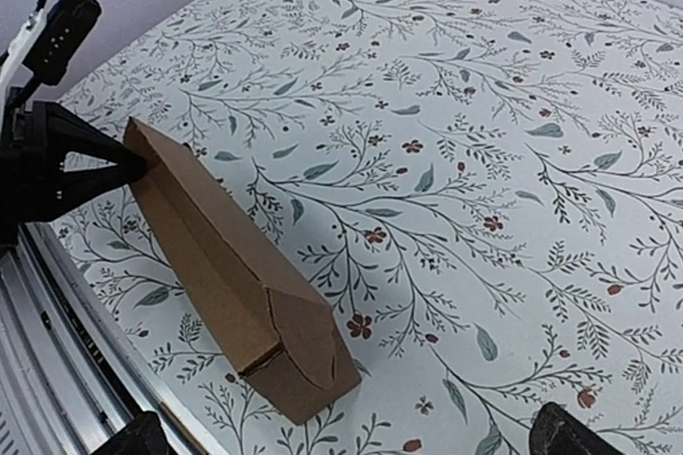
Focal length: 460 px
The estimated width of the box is 55 millimetres.
